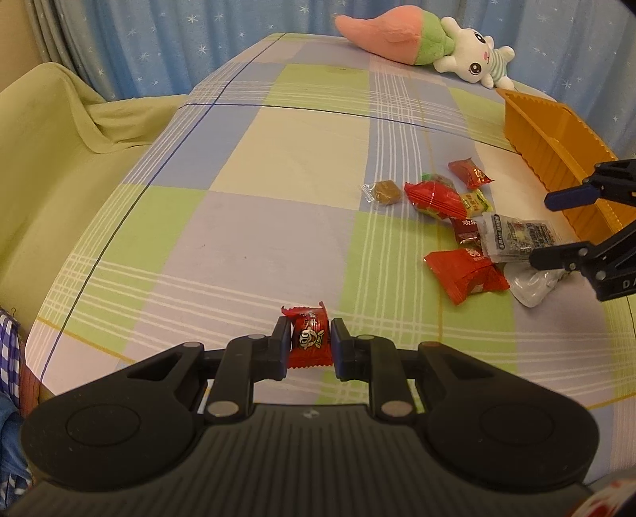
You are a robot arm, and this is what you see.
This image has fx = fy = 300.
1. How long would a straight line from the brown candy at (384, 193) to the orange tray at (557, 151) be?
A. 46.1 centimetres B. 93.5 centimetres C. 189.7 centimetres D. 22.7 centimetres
D
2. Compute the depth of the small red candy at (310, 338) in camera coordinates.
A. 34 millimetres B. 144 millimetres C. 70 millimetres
B
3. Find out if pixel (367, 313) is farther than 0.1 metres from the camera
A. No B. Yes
B
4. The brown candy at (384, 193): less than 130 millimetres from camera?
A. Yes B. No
B
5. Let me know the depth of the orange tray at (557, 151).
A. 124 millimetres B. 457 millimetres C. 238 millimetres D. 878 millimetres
C
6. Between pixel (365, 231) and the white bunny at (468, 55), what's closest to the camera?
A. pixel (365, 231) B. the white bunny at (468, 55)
A
